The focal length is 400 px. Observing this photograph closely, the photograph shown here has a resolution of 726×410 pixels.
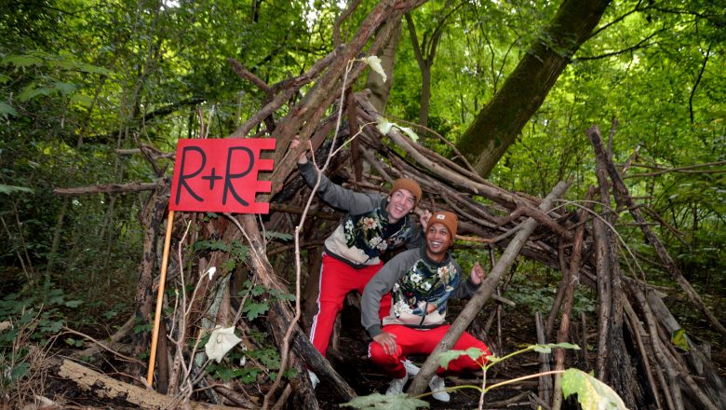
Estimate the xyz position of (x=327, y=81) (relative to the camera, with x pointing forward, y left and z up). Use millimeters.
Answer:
(2215, 196, 676)

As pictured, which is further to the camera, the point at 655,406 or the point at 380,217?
the point at 380,217

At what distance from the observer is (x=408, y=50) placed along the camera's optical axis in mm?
8992

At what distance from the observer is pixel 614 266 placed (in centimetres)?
262

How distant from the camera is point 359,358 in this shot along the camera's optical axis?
3662 millimetres

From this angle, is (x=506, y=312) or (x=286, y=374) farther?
(x=506, y=312)

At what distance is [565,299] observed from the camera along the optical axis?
2.65m

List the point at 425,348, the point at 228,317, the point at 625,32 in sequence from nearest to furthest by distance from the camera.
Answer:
the point at 228,317
the point at 425,348
the point at 625,32

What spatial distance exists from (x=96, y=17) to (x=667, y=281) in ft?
25.5

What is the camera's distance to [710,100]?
7.01 m

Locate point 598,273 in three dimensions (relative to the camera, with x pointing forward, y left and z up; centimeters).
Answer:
(262, -153, -44)

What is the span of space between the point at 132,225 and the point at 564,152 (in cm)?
619

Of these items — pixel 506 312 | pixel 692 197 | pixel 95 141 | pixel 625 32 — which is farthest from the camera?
pixel 625 32

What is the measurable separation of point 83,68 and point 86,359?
1.62 meters

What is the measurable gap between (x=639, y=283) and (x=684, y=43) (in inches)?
204

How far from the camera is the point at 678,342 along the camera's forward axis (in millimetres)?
2557

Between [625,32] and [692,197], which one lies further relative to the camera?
[625,32]

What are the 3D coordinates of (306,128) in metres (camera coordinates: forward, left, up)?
(2.33, 0.32, 0.44)

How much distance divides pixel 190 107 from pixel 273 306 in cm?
423

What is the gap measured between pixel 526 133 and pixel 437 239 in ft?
26.1

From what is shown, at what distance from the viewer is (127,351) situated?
7.68 feet

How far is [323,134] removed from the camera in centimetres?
298

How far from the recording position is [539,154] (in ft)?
21.7
